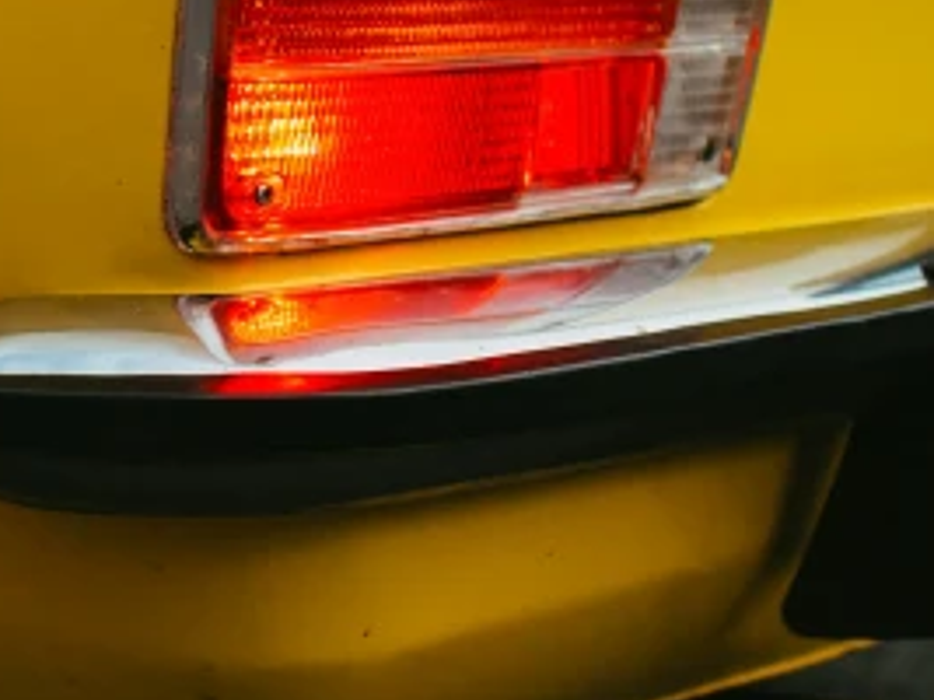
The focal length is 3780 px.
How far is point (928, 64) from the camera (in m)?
2.047
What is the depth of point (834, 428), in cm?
202.9
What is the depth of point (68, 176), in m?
1.865
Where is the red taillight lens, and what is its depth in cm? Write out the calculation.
Pixel: (460, 50)
Edge pixels: (180, 99), (760, 8)
Span in pixels = √((760 - 180)² + (99 - 8)²) = 587 px
Real span ≈ 29.3 cm
Depth = focal length × real span / span in pixels = 3780 × 29.3 / 587 = 188.7 cm
